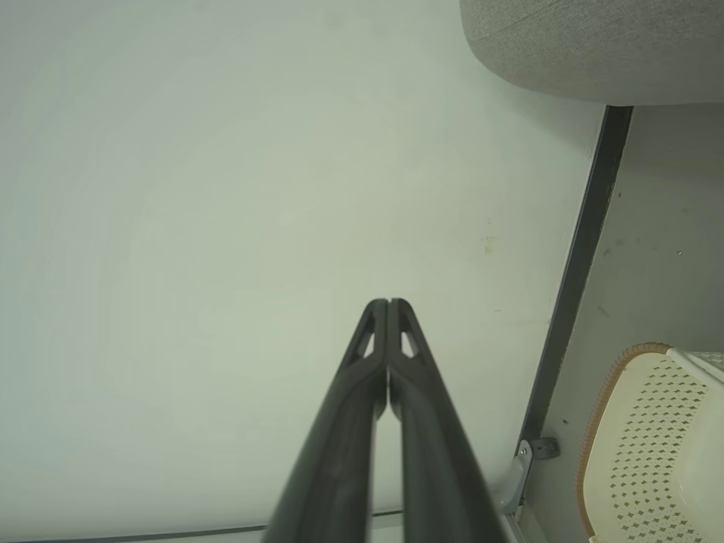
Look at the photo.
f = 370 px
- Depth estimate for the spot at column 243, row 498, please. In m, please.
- 0.774 m
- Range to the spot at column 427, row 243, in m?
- 0.595 m
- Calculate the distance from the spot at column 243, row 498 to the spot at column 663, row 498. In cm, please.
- 76.9 cm
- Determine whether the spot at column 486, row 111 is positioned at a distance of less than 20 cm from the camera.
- no
